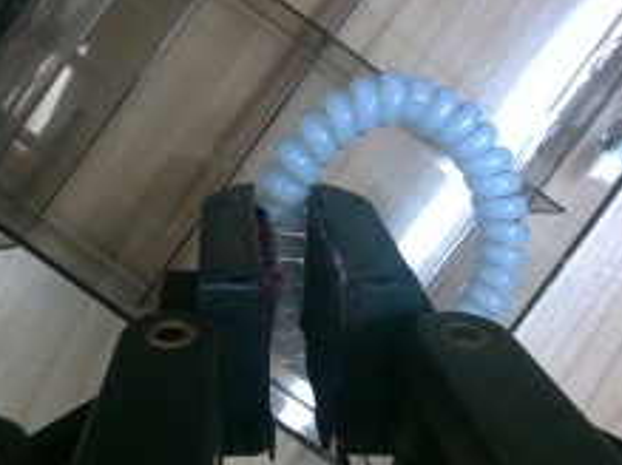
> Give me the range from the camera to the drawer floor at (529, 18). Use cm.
Roughly 15.9 cm
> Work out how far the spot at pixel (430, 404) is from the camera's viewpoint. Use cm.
Roughly 7.0 cm
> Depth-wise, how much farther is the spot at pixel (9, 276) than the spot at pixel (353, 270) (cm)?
Roughly 6.9 cm
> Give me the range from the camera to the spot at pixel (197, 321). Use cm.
Roughly 7.3 cm
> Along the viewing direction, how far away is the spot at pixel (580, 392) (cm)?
Roughly 16.6 cm
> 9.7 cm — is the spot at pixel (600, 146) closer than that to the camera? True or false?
False
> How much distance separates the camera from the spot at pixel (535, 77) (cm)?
Roughly 16.0 cm
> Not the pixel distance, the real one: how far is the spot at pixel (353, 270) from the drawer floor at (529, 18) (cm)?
Roughly 10.8 cm
